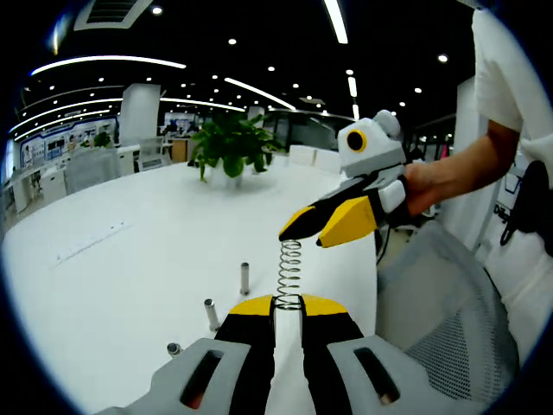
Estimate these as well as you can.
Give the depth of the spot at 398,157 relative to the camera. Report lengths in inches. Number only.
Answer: 7.1
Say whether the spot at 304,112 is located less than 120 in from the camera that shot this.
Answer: No
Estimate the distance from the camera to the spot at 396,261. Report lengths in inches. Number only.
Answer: 12.7
